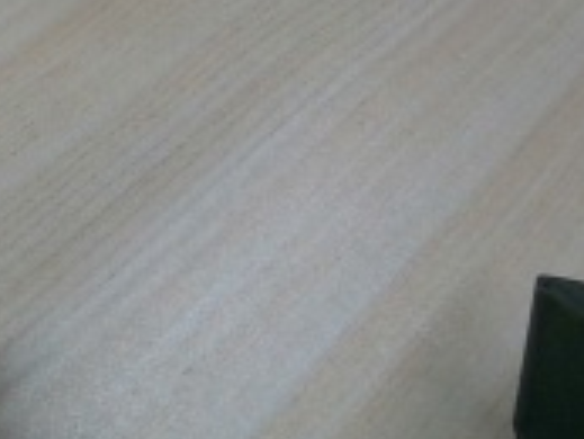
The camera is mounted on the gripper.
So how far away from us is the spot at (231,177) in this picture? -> Around 0.126 m.
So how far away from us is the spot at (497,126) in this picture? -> Around 0.140 m.
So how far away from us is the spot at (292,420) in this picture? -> Around 0.104 m.
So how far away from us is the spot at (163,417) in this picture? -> Around 0.102 m.
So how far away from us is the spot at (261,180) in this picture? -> Around 0.126 m.
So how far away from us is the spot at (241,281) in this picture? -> Around 0.115 m.
